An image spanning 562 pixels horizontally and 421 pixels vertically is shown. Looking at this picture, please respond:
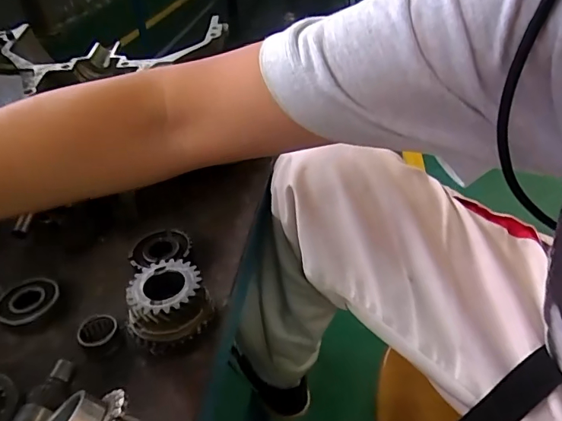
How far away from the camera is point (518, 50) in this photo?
0.659 ft

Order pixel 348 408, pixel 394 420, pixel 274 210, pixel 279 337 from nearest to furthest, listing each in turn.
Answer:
pixel 274 210
pixel 394 420
pixel 279 337
pixel 348 408

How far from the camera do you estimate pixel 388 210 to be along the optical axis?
0.43 m

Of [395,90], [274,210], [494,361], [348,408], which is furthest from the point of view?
[348,408]

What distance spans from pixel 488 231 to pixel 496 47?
29.4 cm

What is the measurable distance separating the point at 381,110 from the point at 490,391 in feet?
0.97

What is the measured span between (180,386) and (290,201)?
0.21 meters

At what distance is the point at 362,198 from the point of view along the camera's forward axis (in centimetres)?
42.5

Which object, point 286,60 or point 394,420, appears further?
point 394,420

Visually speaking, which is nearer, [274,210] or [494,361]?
[494,361]

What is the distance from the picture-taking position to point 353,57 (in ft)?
0.75

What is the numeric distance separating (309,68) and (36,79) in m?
0.41

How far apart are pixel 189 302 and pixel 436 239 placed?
0.25 m

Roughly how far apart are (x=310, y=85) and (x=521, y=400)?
1.070 ft

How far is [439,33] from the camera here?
0.21 metres

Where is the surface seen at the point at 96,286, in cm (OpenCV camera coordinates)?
(-16.5, 6.9, 40.1)

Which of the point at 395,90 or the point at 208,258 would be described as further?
the point at 208,258

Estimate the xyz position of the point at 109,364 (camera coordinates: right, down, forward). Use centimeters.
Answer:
(-12.8, 11.5, 33.5)

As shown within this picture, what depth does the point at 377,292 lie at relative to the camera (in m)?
0.43

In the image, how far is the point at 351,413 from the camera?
91.5 centimetres

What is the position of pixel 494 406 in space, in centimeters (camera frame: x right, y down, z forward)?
(18.8, 17.2, 38.1)

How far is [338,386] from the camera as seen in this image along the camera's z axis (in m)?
0.93

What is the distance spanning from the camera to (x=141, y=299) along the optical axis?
325 millimetres
